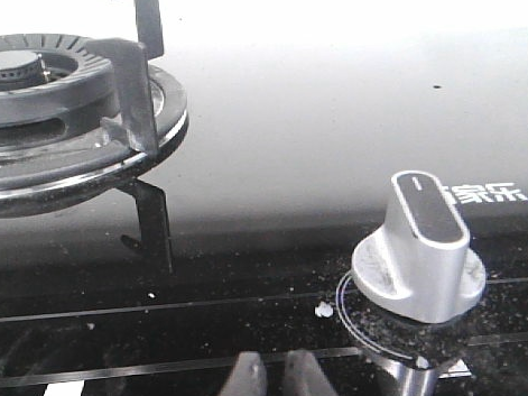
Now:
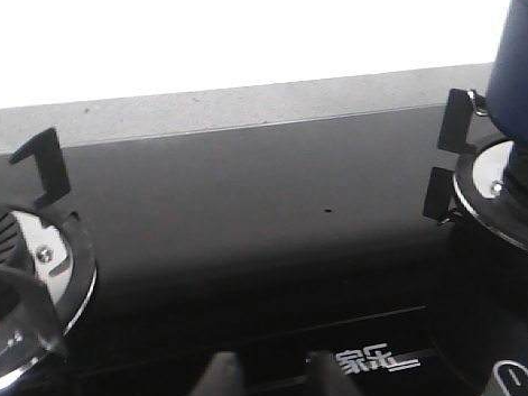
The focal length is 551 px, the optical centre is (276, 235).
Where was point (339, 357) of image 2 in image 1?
[455, 189]
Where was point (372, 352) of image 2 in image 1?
[497, 188]
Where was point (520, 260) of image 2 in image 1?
out of view
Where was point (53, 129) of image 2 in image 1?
out of view
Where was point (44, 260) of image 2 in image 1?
hidden
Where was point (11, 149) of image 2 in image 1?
[106, 36]
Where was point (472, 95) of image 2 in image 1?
out of view
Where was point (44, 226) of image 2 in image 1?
hidden
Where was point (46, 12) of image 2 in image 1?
out of view
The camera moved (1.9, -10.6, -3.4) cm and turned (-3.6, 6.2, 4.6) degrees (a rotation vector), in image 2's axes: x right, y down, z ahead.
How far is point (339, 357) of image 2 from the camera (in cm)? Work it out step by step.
Match in image 1: (455, 189)
Lens distortion: small
Corrected for the turn = (455, 189) rotated by (3.6, -6.2, -4.6) degrees = (387, 144)
Parallax in y = 144 - 357 = -213 px
Pixels from centre = 144 - 235 = -91 px
Depth = (focal length * move down - pixels from centre * move ahead) / parallax = (551 * (-10.6) - (-91) * (-3.4)) / (-213) = (-5840.6 - 309.4) / (-213) = -6150 / (-213) = 28.9 cm
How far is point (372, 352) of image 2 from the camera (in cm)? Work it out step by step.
Match in image 1: (497, 188)
Lens distortion: small
Corrected for the turn = (497, 188) rotated by (3.6, -6.2, -4.6) degrees = (426, 140)
Parallax in y = 140 - 352 = -212 px
Pixels from centre = 140 - 235 = -95 px
Depth = (focal length * move down - pixels from centre * move ahead) / parallax = (551 * (-10.6) - (-95) * (-3.4)) / (-212) = (-5840.6 - 323) / (-212) = -6163.6 / (-212) = 29.1 cm
